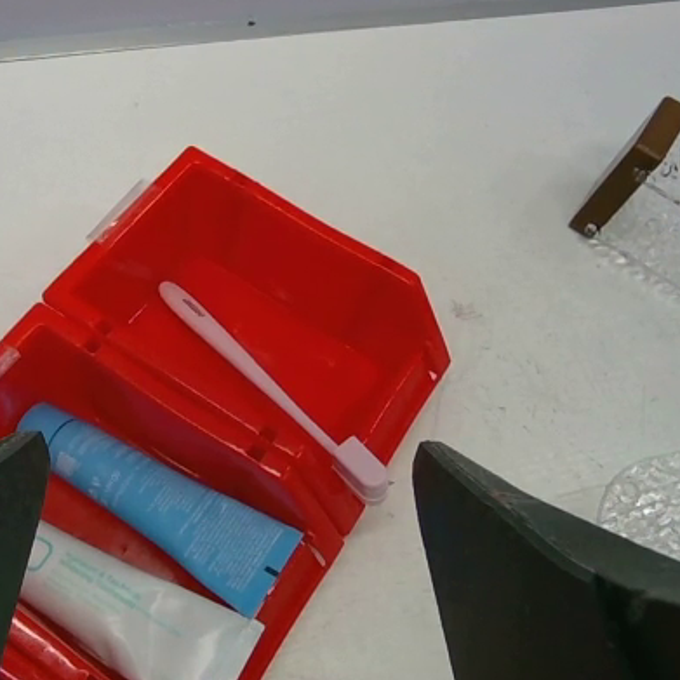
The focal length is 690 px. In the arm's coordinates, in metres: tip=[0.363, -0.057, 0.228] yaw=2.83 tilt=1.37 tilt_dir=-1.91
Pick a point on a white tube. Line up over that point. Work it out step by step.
White tube: at (181, 646)
Going straight down, the gripper lands at: (200, 591)
Error right in the picture ≈ -0.006 m
Error up in the picture ≈ -0.023 m
Picture right, in the arm's axes = (cos(yaw), sin(yaw)) = (cos(2.83), sin(2.83)) = (-0.952, 0.307)
Picture up, in the arm's axes = (-sin(yaw), cos(yaw)) = (-0.307, -0.952)
Move = error right · picture right + error up · picture up = -0.006 · (-0.952, 0.307) + (-0.023) · (-0.307, -0.952) = (0.013, 0.020) m
New position = tip + move = (0.363, -0.057) + (0.013, 0.020) = (0.376, -0.037) m
Length of the move = √(0.013² + 0.020²) = 0.024 m
Already lined up (within 0.02 m)? 0.024 ≥ 0.02, so no
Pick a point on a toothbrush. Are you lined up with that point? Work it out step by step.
Toothbrush: at (364, 472)
Going straight down, the gripper lands at: (200, 591)
Error right in the picture ≈ 0.068 m
Error up in the picture ≈ 0.046 m
Picture right, in the arm's axes = (cos(yaw), sin(yaw)) = (cos(2.83), sin(2.83)) = (-0.952, 0.307)
Picture up, in the arm's axes = (-sin(yaw), cos(yaw)) = (-0.307, -0.952)
Move = error right · picture right + error up · picture up = 0.068 · (-0.952, 0.307) + 0.046 · (-0.307, -0.952) = (-0.079, -0.023) m
New position = tip + move = (0.363, -0.057) + (-0.079, -0.023) = (0.284, -0.080) m
Length of the move = √((-0.079)² + (-0.023)²) = 0.082 m
Lined up (within 0.02 m)? 0.082 ≥ 0.02, so no
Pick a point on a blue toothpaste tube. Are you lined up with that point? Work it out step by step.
Blue toothpaste tube: at (237, 550)
Going straight down, the gripper lands at: (200, 591)
Error right in the picture ≈ 0.016 m
Error up in the picture ≈ 0.018 m
Picture right, in the arm's axes = (cos(yaw), sin(yaw)) = (cos(2.83), sin(2.83)) = (-0.952, 0.307)
Picture up, in the arm's axes = (-sin(yaw), cos(yaw)) = (-0.307, -0.952)
Move = error right · picture right + error up · picture up = 0.016 · (-0.952, 0.307) + 0.018 · (-0.307, -0.952) = (-0.021, -0.012) m
New position = tip + move = (0.363, -0.057) + (-0.021, -0.012) = (0.342, -0.069) m
Length of the move = √((-0.021)² + (-0.012)²) = 0.024 m
Lined up (within 0.02 m)? 0.024 ≥ 0.02, so no
